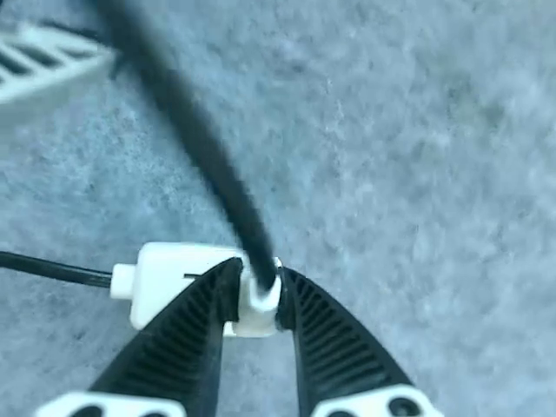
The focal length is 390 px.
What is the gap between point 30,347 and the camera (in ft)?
0.496

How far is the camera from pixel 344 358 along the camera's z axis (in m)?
0.090

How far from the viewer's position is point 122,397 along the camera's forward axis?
7.6 cm
